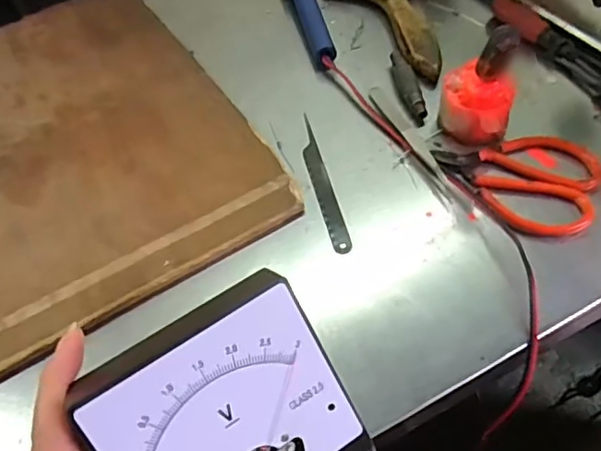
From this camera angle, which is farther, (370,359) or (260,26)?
(260,26)

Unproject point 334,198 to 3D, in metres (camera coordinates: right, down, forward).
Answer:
(0.022, -0.018, 0.375)

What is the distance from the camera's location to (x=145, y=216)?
1.208ft

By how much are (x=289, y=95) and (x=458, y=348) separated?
231 mm

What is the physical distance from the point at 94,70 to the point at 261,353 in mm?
317

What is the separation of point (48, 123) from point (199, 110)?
11.2cm

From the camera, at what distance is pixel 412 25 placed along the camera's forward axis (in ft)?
1.489

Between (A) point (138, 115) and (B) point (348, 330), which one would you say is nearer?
(B) point (348, 330)

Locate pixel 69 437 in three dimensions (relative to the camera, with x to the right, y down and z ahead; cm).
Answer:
(-8.7, 8.0, 22.0)

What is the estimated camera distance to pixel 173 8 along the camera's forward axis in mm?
521

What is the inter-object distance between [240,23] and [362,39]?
11.1cm

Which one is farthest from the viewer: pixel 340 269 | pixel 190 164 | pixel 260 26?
pixel 260 26

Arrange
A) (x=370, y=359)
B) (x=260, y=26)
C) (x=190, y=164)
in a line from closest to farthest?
(x=370, y=359), (x=190, y=164), (x=260, y=26)

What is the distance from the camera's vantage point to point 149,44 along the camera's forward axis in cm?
47.0

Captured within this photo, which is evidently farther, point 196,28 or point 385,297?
point 196,28

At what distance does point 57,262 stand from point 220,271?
0.324 ft

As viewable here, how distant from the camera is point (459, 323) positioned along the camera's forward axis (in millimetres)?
313

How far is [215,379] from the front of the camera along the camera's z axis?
22.9 centimetres

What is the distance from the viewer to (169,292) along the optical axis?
343 millimetres

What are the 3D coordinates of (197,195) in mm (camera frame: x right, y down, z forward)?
(-67, -19, 377)

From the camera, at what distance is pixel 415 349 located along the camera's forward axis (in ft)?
1.009

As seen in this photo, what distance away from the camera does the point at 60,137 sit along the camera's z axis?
1.371ft
